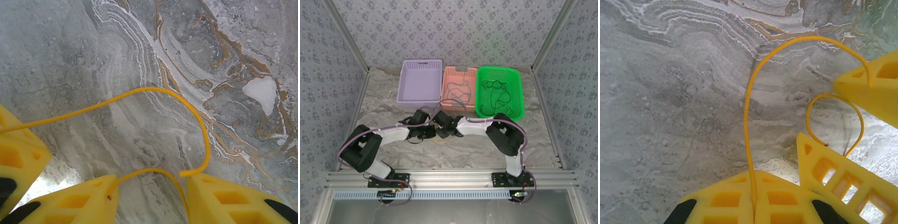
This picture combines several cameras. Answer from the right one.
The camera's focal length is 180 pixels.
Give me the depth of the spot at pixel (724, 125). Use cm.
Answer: 9 cm, roughly.
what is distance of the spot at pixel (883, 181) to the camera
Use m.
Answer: I'd estimate 0.06 m.
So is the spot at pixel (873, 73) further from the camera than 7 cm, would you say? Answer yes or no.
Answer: Yes
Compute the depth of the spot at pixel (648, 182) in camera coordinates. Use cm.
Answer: Somewhere near 8 cm.
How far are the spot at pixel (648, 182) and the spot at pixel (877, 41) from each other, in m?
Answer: approx 0.16 m
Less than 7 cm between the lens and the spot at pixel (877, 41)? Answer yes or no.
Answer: No
